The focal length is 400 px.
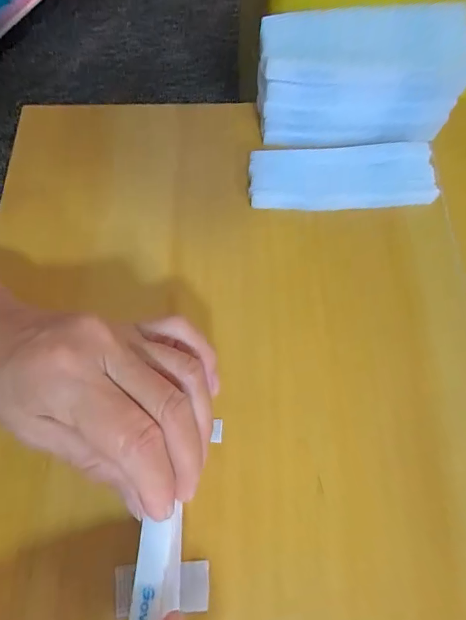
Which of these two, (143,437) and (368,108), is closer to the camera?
(143,437)

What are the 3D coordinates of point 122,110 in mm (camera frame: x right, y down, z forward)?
(-86, -155, 310)

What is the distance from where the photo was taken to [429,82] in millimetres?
249

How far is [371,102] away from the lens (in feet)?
0.843

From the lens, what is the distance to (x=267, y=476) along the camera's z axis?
0.221 metres

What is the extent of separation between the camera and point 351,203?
0.892 ft

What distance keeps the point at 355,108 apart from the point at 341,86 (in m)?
0.019

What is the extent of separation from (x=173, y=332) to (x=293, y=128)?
17.5 cm

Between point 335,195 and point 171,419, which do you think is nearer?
point 171,419

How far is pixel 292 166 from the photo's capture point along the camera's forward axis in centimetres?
26.9

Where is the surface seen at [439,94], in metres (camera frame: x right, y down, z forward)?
(0.129, -0.135, 0.256)

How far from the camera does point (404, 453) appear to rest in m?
0.238

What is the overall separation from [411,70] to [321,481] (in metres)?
0.245

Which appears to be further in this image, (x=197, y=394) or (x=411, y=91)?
(x=411, y=91)

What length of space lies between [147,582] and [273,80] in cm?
27.3

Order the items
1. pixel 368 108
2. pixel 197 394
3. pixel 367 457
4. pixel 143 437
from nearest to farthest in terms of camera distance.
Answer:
pixel 143 437 → pixel 197 394 → pixel 367 457 → pixel 368 108

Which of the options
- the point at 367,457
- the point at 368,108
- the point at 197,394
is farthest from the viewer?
the point at 368,108

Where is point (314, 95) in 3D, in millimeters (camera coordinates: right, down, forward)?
(50, -134, 253)

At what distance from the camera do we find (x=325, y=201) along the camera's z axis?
0.269 m

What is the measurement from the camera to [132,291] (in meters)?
0.248

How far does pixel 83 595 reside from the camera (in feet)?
0.639

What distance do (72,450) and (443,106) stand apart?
0.294 m

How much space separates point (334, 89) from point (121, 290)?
180 millimetres
